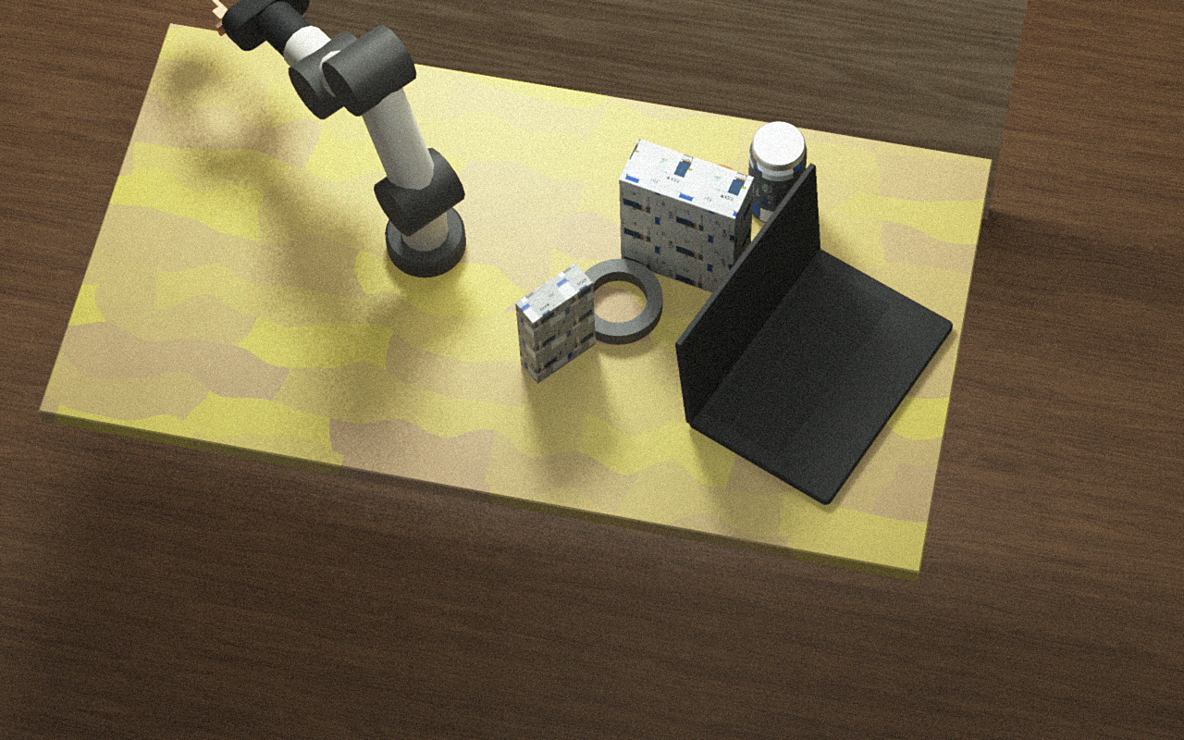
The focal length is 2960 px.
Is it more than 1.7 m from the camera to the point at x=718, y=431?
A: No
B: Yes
B
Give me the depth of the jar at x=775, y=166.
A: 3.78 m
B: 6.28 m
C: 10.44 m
A
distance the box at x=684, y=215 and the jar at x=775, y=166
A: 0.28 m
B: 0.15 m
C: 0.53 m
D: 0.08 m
B
